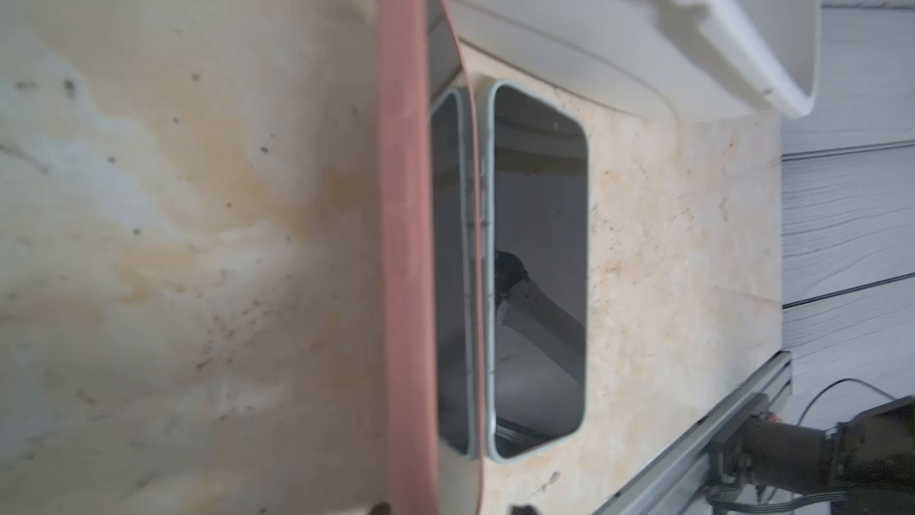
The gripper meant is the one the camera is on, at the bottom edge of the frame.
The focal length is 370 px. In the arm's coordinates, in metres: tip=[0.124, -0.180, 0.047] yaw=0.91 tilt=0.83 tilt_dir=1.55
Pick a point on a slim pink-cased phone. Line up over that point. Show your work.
Slim pink-cased phone: at (416, 493)
Where the gripper would land: (372, 468)
Offset right in the image ≈ -0.018 m, after correcting for the viewing angle (in raw pixels, the point is right of the landing spot)
Offset up in the image ≈ 0.015 m, after correcting for the viewing angle (in raw pixels, the point is below the landing spot)
Image right, in the arm's axes = (cos(yaw), sin(yaw)) = (cos(0.91), sin(0.91)) = (0.614, 0.790)
Image up, in the arm's axes = (-sin(yaw), cos(yaw)) = (-0.790, 0.614)
Move = offset right · image right + offset up · image up = -0.018 · (0.614, 0.790) + 0.015 · (-0.790, 0.614) = (-0.023, -0.005) m
Target = tip + move = (0.124, -0.180) + (-0.023, -0.005) = (0.101, -0.185) m
Distance to move = √((-0.023)² + (-0.005)²) = 0.024 m
Lined up before moving (within 0.02 m)? 0.024 ≥ 0.02, so no
